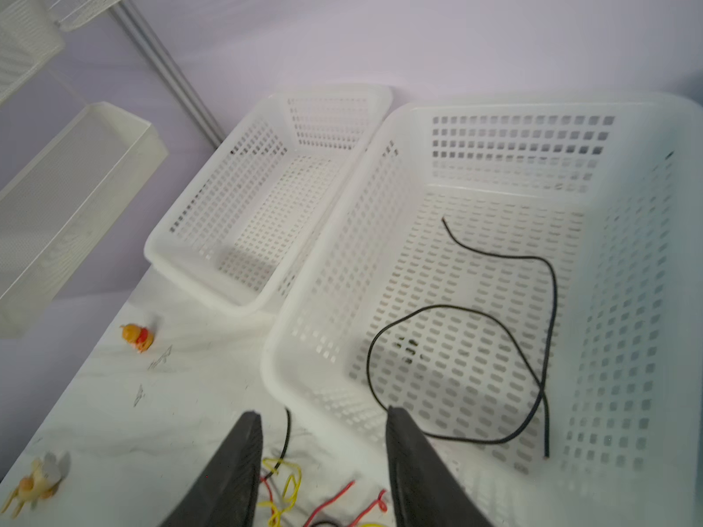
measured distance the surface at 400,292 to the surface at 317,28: 35 cm
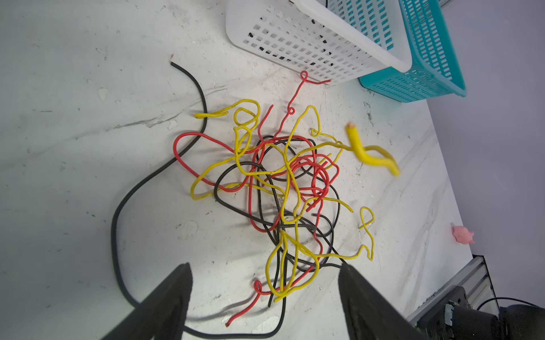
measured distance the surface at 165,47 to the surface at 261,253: 22 cm
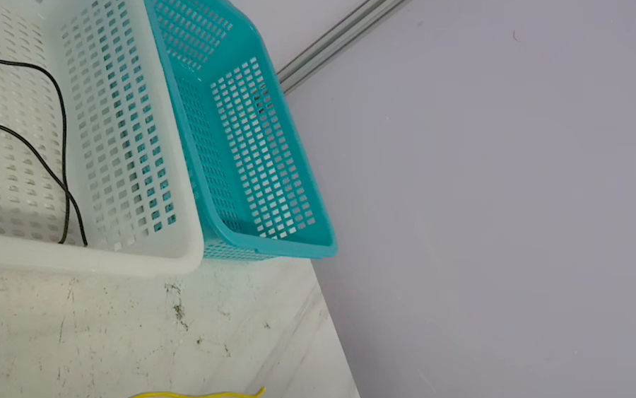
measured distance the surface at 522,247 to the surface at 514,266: 3 cm
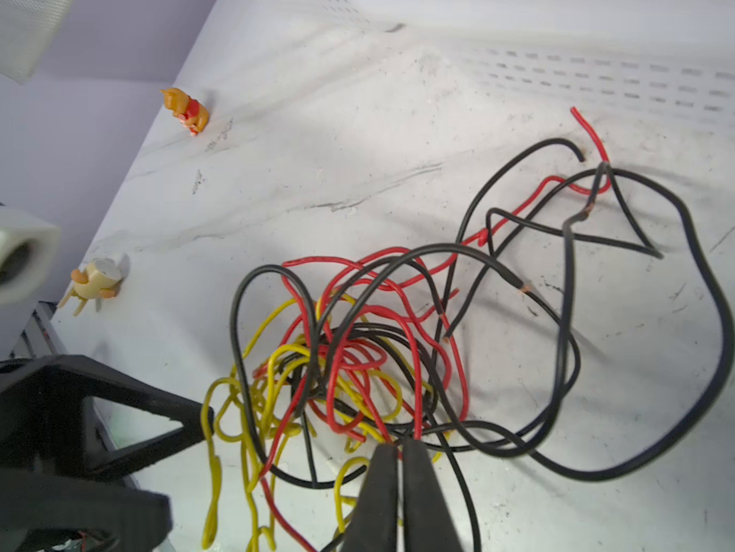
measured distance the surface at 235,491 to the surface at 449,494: 16 cm
